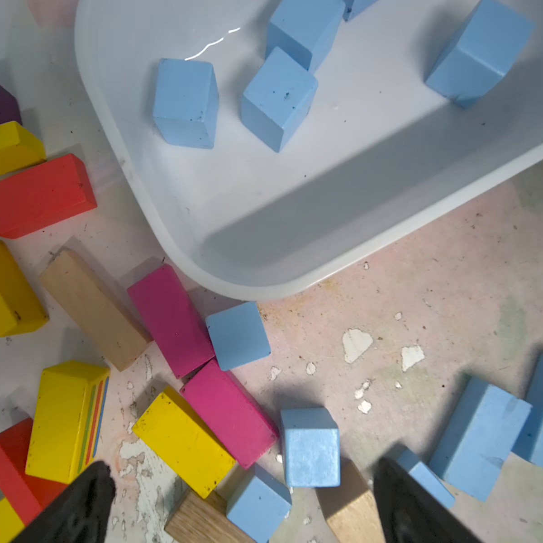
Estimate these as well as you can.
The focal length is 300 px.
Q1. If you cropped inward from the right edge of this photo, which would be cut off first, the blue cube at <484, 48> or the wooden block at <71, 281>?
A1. The blue cube

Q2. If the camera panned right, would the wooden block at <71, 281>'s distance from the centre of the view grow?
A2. Yes

